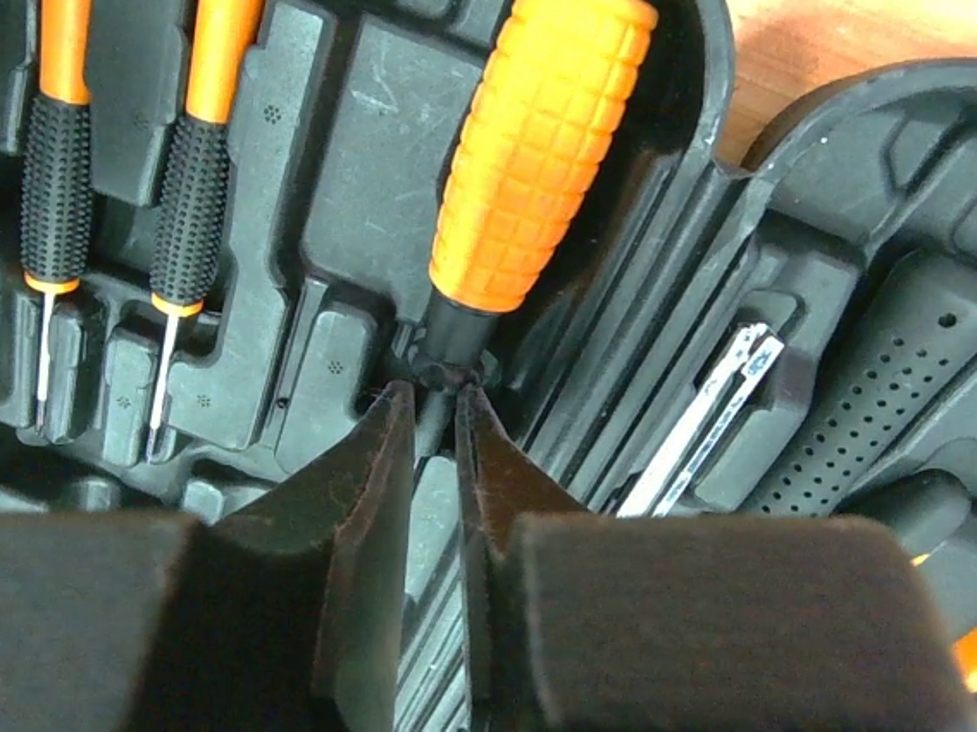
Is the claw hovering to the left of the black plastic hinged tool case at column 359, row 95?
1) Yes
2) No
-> 2
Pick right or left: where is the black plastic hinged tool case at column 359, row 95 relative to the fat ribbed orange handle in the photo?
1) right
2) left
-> 2
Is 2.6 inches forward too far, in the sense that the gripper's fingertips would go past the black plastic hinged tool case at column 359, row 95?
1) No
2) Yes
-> 2
